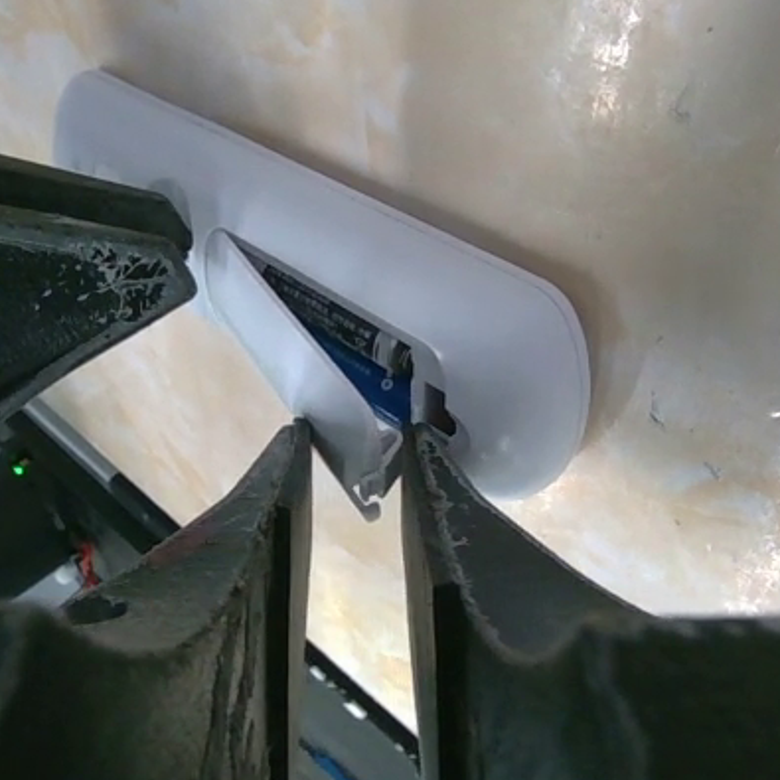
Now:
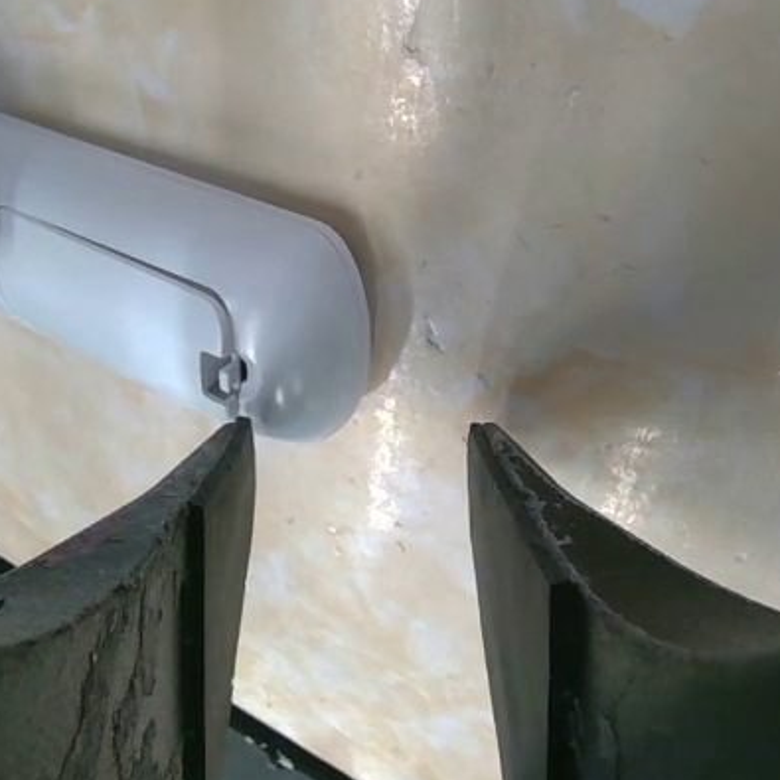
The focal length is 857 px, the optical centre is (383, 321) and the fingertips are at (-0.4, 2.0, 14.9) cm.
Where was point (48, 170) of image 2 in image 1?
[268, 196]
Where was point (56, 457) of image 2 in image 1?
[242, 448]
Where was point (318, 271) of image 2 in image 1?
[540, 333]
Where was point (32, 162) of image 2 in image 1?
[254, 186]
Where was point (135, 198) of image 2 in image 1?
[353, 234]
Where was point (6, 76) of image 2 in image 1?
[235, 90]
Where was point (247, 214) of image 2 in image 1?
[470, 265]
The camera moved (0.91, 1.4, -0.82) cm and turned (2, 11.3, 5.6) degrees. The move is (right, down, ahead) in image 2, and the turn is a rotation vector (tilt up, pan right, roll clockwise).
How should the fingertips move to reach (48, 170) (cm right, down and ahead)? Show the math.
In image 1: (268, 196)
Lens distortion: small
Corrected for the turn = (268, 196) rotated by (-2, -11.3, -5.6) degrees = (79, 242)
Parallax in y = 242 - 170 = 72 px
Pixels from centre = 242 - 321 = -79 px
Depth = (focal length * move down - pixels from centre * move ahead) / parallax = (857 * 1.4 - (-79) * (-0.82)) / 72 = (1199.8 - 64.78) / 72 = 1135.02 / 72 = 15.8 cm
Right of the camera = (x - centre x) * depth / focal length = (48 - 383) * 15.8 / 857 = -6.2 cm
Down from the camera = (y - centre y) * depth / focal length = (170 - 321) * 15.8 / 857 = -2.8 cm
From the fingertips = (right, down, depth) - fingertips = (-6.2, -2.8, 15.8) - (-0.4, 2.0, 14.9) = (-5.8, -4.8, 0.9) cm
Between the fingers? no
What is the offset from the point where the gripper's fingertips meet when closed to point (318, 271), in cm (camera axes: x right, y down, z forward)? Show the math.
In image 1: (540, 333)
Lens distortion: small
Corrected for the turn = (540, 333) rotated by (-2, -11.3, -5.6) degrees = (371, 356)
Parallax in y = 356 - 271 = 85 px
Pixels from centre = 356 - 321 = 35 px
Depth = (focal length * move down - pixels from centre * move ahead) / parallax = (857 * 1.4 - 35 * (-0.82)) / 85 = (1199.8 - (-28.7)) / 85 = 1228.5 / 85 = 14.5 cm
Right of the camera = (x - centre x) * depth / focal length = (318 - 383) * 14.5 / 857 = -1.1 cm
Down from the camera = (y - centre y) * depth / focal length = (271 - 321) * 14.5 / 857 = -0.8 cm
From the fingertips = (right, down, depth) - fingertips = (-1.1, -0.8, 14.5) - (-0.4, 2.0, 14.9) = (-0.7, -2.8, -0.4) cm
Between the fingers? no
